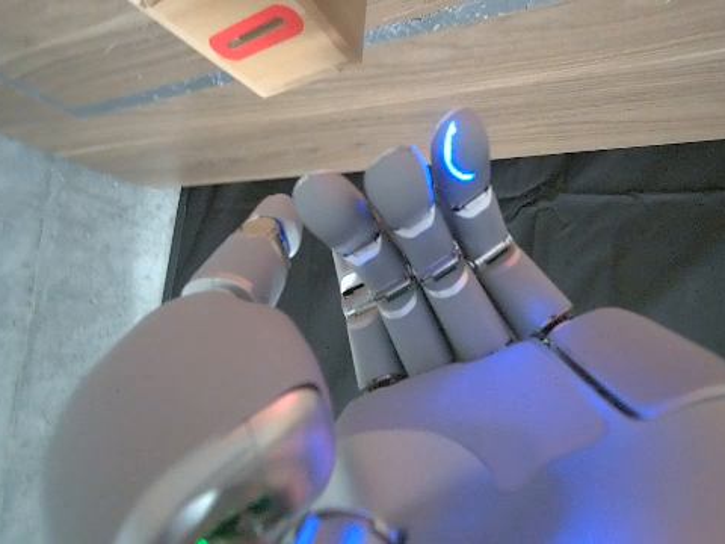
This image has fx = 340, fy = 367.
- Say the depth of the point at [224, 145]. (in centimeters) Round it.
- Around 55cm.
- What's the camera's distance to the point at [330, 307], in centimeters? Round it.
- I'd estimate 61cm.
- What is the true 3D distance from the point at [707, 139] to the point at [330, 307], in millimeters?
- It comes to 585mm.
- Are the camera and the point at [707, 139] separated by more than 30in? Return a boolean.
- False
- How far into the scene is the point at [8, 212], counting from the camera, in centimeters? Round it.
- Somewhere near 62cm.
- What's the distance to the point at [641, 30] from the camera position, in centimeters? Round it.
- 26cm or so.
